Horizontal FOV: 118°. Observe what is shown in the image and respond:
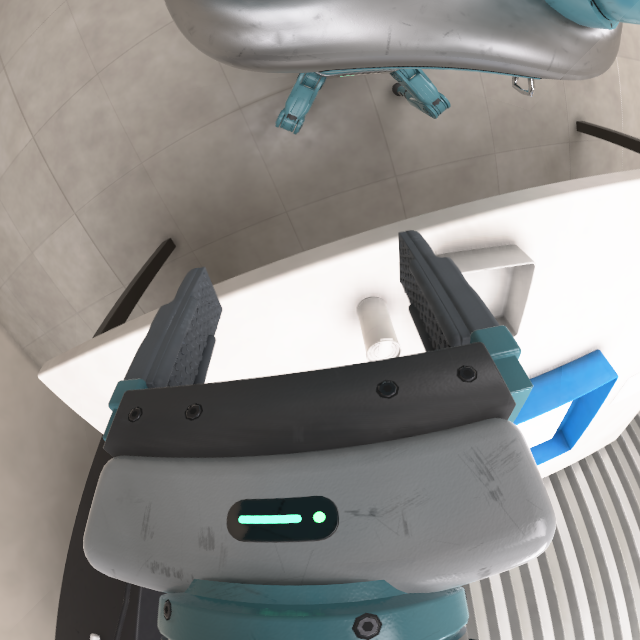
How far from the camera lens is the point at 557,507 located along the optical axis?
1.049m

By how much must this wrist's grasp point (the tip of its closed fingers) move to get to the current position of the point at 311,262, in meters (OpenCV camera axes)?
(-0.002, -0.046, 0.222)

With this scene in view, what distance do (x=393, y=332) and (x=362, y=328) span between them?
4.1cm

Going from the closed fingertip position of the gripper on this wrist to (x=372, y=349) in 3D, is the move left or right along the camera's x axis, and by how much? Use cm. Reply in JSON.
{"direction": "right", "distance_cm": 6.8}

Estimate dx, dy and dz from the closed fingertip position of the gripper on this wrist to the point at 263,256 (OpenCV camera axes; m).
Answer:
(-0.206, -0.217, 0.994)

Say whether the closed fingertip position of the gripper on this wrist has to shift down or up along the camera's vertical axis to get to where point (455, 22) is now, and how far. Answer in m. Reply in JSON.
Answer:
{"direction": "up", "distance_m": 0.219}

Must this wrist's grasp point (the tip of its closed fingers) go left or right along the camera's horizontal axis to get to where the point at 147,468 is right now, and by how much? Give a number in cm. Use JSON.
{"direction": "left", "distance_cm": 2.8}

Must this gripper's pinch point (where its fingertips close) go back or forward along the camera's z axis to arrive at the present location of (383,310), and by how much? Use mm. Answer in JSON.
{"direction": "forward", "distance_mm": 230}

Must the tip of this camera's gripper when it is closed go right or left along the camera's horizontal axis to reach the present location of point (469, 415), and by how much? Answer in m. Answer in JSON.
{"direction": "right", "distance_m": 0.037}

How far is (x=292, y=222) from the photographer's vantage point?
3.493 feet

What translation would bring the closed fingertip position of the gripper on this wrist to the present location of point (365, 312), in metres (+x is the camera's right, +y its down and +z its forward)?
(0.065, 0.014, 0.233)

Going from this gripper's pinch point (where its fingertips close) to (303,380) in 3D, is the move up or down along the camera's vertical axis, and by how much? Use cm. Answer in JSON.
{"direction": "down", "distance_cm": 3.7}

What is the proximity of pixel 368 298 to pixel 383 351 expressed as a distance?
82 millimetres

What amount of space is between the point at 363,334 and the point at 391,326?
35 mm

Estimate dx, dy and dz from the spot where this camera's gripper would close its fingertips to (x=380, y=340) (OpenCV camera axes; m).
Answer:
(0.075, 0.046, 0.186)

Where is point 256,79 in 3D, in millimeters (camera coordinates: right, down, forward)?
(-195, -737, 738)

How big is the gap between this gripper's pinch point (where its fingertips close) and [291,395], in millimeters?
96

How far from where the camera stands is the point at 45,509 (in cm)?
114.6

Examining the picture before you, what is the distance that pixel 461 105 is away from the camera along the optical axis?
792mm

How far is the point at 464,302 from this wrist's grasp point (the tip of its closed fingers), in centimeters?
8.3
